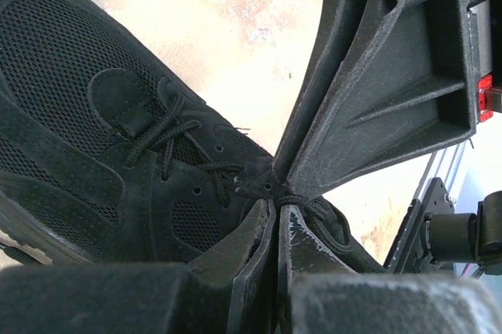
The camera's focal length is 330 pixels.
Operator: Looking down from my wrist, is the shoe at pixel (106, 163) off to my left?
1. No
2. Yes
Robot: 2
